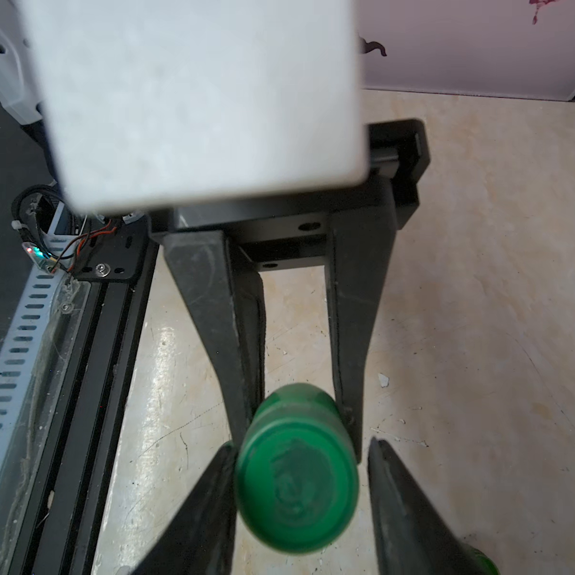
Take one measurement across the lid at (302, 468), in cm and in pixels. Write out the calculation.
True span ≈ 3.2 cm
Edges: (235, 468), (357, 468)
Span in pixels = 357 − 235 = 122 px
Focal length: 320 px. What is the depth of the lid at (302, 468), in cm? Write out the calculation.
Distance from the camera = focal length × true span ÷ span in pixels = 320 × 3.2 ÷ 122 = 8.4 cm
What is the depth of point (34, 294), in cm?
35.4
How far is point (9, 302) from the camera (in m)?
0.348
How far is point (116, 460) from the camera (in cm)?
29.7
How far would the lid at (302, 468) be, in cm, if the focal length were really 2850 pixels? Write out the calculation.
Distance from the camera = focal length × true span ÷ span in pixels = 2850 × 3.2 ÷ 122 = 74.8 cm
